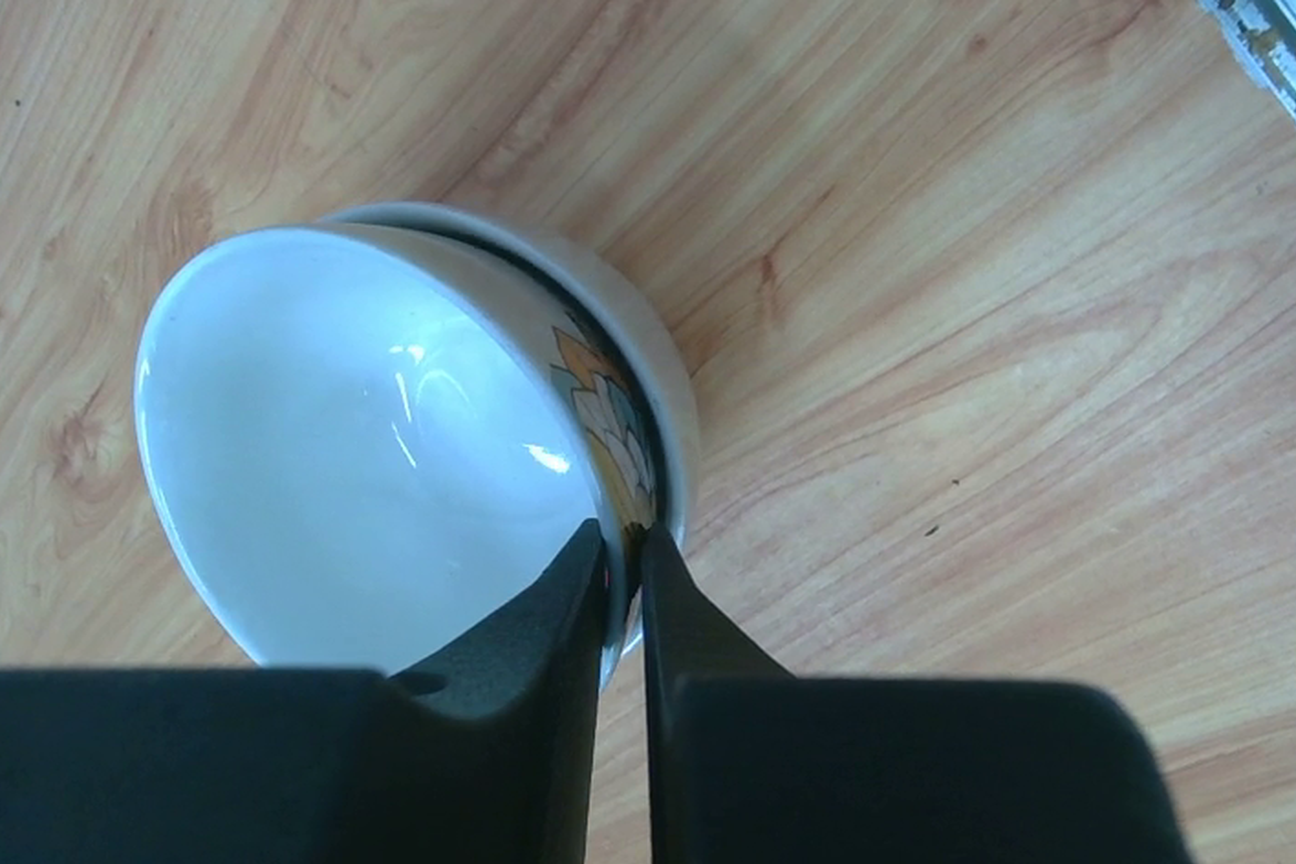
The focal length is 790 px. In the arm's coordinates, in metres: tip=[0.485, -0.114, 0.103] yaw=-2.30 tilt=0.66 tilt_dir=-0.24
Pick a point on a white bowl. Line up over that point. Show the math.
White bowl: at (392, 431)
Spot straight below the gripper: (674, 488)
Offset right in the picture ≈ -0.075 m
Offset up in the picture ≈ 0.006 m
Picture right, in the arm's axes = (cos(yaw), sin(yaw)) = (cos(-2.30), sin(-2.30)) = (-0.666, -0.746)
Picture up, in the arm's axes = (-sin(yaw), cos(yaw)) = (0.746, -0.666)
Move = offset right × picture right + offset up × picture up = -0.075 × (-0.666, -0.746) + 0.006 × (0.746, -0.666) = (0.054, 0.052) m
New position = tip + move = (0.485, -0.114) + (0.054, 0.052) = (0.539, -0.062) m
Distance to move = √(0.054² + 0.052²) = 0.075 m
Lined up to begin with (within 0.02 m)? 0.075 ≥ 0.02, so no
